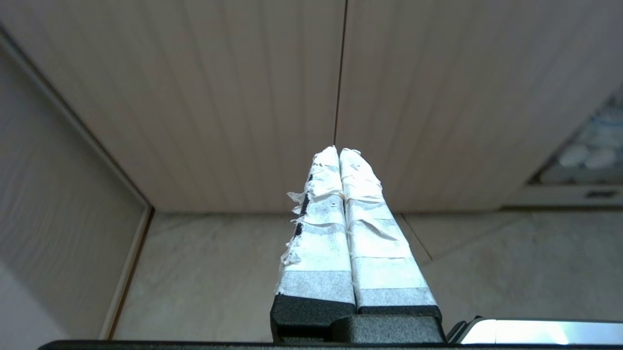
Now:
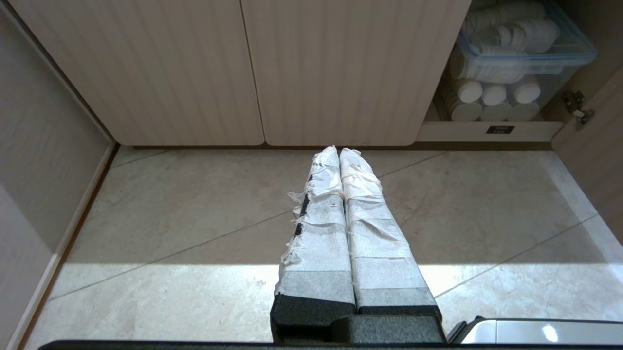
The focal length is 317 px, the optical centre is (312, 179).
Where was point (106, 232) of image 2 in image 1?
[150, 324]
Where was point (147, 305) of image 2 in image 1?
out of view
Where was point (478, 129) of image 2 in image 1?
[575, 193]
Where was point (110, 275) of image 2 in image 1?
out of view
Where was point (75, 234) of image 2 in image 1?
[113, 327]
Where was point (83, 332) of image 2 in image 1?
out of view
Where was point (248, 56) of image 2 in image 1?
[333, 131]
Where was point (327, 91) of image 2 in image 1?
[417, 164]
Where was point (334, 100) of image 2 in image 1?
[421, 172]
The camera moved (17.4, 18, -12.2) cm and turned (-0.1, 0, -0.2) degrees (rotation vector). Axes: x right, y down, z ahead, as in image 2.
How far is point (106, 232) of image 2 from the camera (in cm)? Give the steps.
In image 1: (150, 324)
Lens distortion: small
With the camera's turn undone = (150, 324) rotated by (0.1, 0, 0.2) degrees = (150, 323)
Shift in y = 323 - 232 = 91 px
Pixels from centre = 323 - 179 = 144 px
Depth = (focal length × move down - pixels from centre × move ahead) / shift = (317 × 18 - 144 × (-12.2)) / 91 = (5706 - (-1756.8)) / 91 = 7462.8 / 91 = 82.0 cm
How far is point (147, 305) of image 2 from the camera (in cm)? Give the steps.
In image 1: out of view, so can't triangulate
Depth by eye ≈ 71.1 cm
